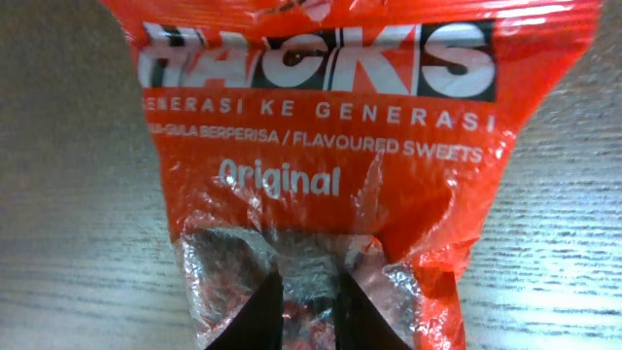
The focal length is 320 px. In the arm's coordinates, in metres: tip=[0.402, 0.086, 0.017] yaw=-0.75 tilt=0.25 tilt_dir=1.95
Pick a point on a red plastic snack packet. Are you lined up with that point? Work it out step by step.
Red plastic snack packet: at (340, 110)
Going straight down, the gripper lands at: (307, 289)
Offset right in the image: about 0.008 m
Offset up in the image: about 0.054 m
Image right, in the arm's axes = (cos(yaw), sin(yaw)) = (cos(-0.75), sin(-0.75)) = (0.732, -0.682)
Image up, in the arm's axes = (-sin(yaw), cos(yaw)) = (0.682, 0.732)
Move = offset right * image right + offset up * image up = 0.008 * (0.732, -0.682) + 0.054 * (0.682, 0.732) = (0.043, 0.034) m
New position = tip + move = (0.402, 0.086) + (0.043, 0.034) = (0.445, 0.120) m
Distance to move = sqrt(0.043^2 + 0.034^2) = 0.055 m
Lined up (within 0.02 m)? 0.055 >= 0.02, so no
